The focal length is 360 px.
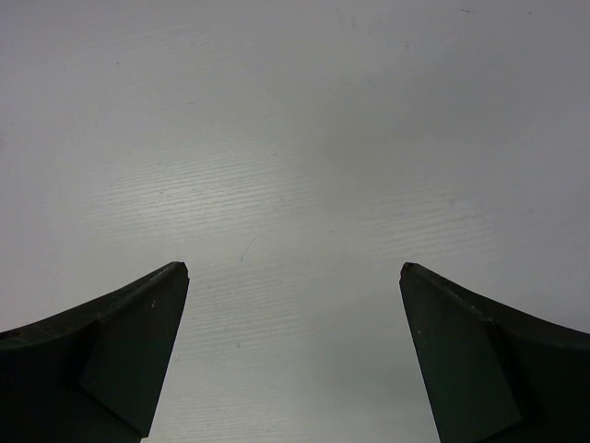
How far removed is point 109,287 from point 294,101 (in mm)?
221

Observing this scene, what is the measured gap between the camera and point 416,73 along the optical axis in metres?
0.28

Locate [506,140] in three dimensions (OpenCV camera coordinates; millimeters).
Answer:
(160, -59, 268)

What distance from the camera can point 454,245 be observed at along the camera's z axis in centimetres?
26.7

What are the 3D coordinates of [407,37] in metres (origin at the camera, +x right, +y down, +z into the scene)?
(0.092, -0.145, 0.287)

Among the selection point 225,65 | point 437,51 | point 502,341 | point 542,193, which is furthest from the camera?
point 225,65

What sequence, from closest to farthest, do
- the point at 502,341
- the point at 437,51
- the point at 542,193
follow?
the point at 502,341 < the point at 542,193 < the point at 437,51

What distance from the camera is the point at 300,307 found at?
28.1 centimetres

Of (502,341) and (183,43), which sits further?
(183,43)

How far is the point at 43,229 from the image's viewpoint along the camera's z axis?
32.2 centimetres

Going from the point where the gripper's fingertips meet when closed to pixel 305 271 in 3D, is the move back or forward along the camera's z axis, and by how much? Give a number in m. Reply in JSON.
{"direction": "forward", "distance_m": 0.134}

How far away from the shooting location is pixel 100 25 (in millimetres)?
332

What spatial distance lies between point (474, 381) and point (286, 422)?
0.740ft

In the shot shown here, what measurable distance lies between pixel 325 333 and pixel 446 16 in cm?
26.5

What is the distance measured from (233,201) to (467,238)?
0.597 feet

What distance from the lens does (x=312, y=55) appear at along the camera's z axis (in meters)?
0.30

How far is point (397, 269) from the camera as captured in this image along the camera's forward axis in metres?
0.27

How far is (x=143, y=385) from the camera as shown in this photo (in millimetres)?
109

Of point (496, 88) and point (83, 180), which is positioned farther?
point (83, 180)

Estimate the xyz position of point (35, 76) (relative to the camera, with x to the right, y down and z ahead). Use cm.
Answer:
(-24.1, -13.5, 33.8)

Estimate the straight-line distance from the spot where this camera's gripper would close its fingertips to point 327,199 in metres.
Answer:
0.14

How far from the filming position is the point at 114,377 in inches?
3.63

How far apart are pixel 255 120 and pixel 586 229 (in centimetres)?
25.9

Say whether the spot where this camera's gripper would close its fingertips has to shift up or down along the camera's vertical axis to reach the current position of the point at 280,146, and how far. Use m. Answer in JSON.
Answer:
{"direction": "up", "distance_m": 0.080}

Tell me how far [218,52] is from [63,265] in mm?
230

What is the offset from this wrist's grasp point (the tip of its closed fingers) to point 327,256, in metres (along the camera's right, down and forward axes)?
(0.028, 0.007, 0.132)

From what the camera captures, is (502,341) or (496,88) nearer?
(502,341)
